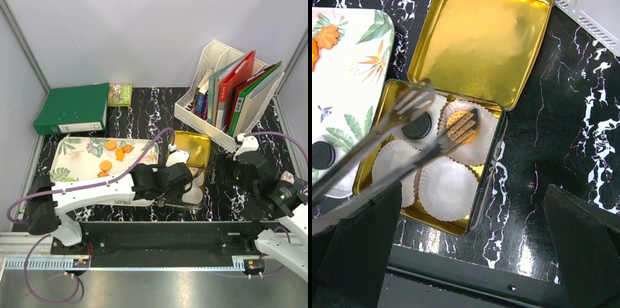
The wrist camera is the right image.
1. Along the line the hand is pointing, how far ahead of the fingertips does the orange cookie at (x=460, y=123) lie in metres? Answer in a sentence.
The orange cookie at (x=460, y=123) lies ahead of the gripper tips, along the gripper axis, by 0.173 m.
2. how far do I still have to push forward to be even with the tin at (x=486, y=186)
(in metres) Answer in a sentence.
Only counting the approach direction, the tin at (x=486, y=186) is forward of the fingertip plane by 0.097 m.
3. Which side would I find the orange cookie at (x=460, y=123) on relative to my fingers, left or right? Answer in a sentence.
Relative to the gripper, the orange cookie at (x=460, y=123) is on the left.
